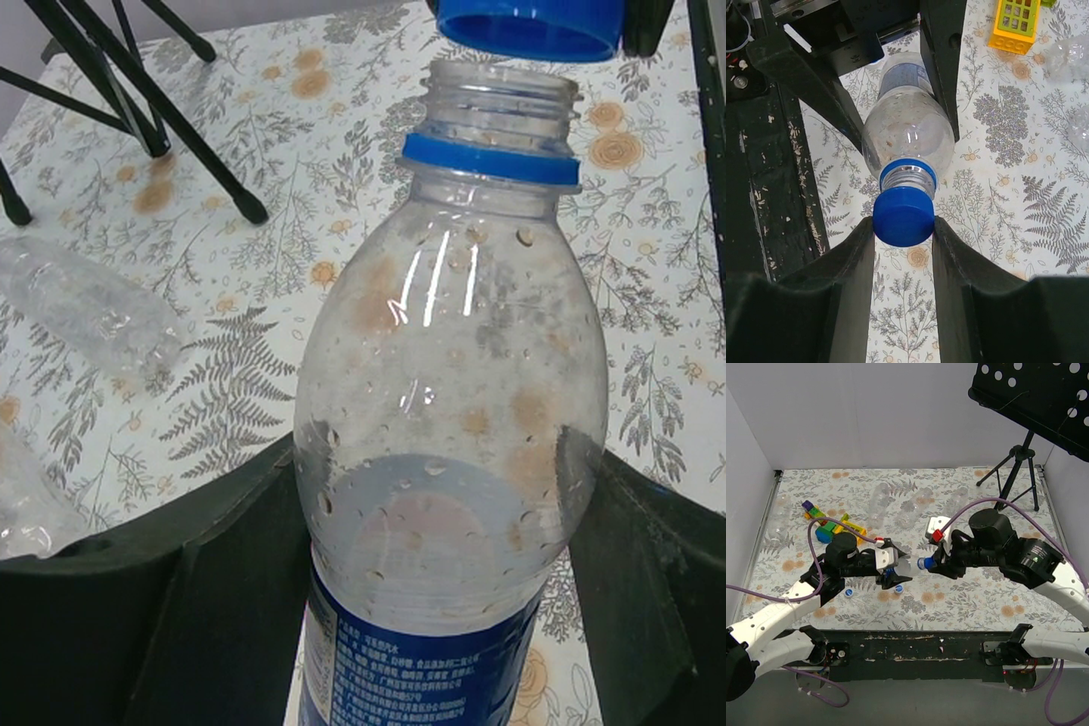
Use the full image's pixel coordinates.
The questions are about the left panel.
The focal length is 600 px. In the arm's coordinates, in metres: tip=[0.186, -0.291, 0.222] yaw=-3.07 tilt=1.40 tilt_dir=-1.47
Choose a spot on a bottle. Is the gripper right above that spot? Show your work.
Bottle: at (447, 378)
Spot straight below the gripper: (443, 440)
Offset right in the picture ≈ 0.013 m
Offset up in the picture ≈ -0.014 m, ignoring height (the point only appears above the landing spot because of the viewpoint)
Picture right, in the arm's axes = (cos(yaw), sin(yaw)) = (cos(-3.07), sin(-3.07)) = (-0.997, -0.072)
Picture up, in the arm's axes = (-sin(yaw), cos(yaw)) = (0.072, -0.997)
Move = offset right · picture right + offset up · picture up = 0.013 · (-0.997, -0.072) + (-0.014) · (0.072, -0.997) = (-0.014, 0.013) m
Goal = tip + move = (0.186, -0.291) + (-0.014, 0.013) = (0.172, -0.278) m
Distance to move = √((-0.014)² + 0.013²) = 0.019 m
Lined up (within 0.02 m)? 0.019 < 0.02, so yes
